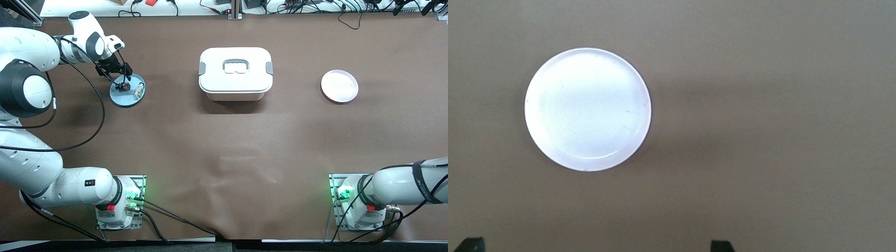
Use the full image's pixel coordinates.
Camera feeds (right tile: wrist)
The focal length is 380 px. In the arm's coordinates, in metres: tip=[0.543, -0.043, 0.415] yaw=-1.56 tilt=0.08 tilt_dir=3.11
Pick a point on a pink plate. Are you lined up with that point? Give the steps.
Pink plate: pixel (588, 109)
Going straight down, the gripper lands at: (618, 96)
Gap right in the picture ≈ -0.046 m
Gap up in the picture ≈ -0.021 m
Picture right, in the arm's axes = (cos(yaw), sin(yaw)) = (cos(-1.56), sin(-1.56)) = (0.011, -1.000)
Picture up, in the arm's axes = (-sin(yaw), cos(yaw)) = (1.000, 0.011)
Move = gap right × picture right + gap up × picture up = -0.046 × (0.011, -1.000) + (-0.021) × (1.000, 0.011) = (-0.022, 0.046) m
Goal = tip + move = (0.543, -0.043) + (-0.022, 0.046) = (0.521, 0.003) m
Length of the move = √((-0.022)² + 0.046²) = 0.051 m
Lined up (within 0.02 m)? 0.051 ≥ 0.02, so no
